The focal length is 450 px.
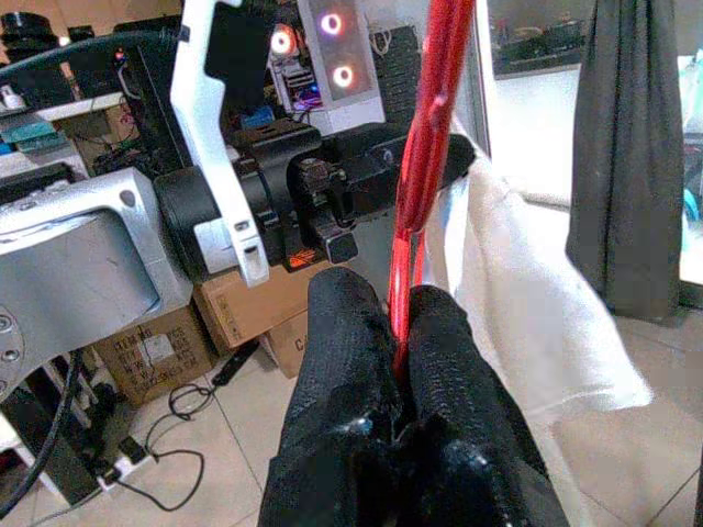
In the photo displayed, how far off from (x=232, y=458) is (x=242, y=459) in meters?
0.032

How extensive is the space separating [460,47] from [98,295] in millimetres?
148

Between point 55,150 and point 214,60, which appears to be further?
point 55,150

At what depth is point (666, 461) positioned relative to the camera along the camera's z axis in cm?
90.7

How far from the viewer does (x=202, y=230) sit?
167 mm

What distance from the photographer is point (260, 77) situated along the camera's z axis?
157mm

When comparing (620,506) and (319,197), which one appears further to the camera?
(620,506)

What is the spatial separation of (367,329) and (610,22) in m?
1.236

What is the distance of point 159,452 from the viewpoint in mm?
1250

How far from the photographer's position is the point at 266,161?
17.1 cm

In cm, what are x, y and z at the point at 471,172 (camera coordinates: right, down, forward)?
(5.6, -3.9, 20.7)

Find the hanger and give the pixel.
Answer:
(424, 197)

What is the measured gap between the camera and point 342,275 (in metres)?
0.094

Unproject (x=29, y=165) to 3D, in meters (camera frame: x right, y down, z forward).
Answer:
(-1.012, -0.288, 1.385)

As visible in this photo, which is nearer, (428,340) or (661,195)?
(428,340)

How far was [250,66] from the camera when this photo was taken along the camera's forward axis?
0.496ft

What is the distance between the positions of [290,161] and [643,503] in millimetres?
1042

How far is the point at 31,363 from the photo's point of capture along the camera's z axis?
0.148m
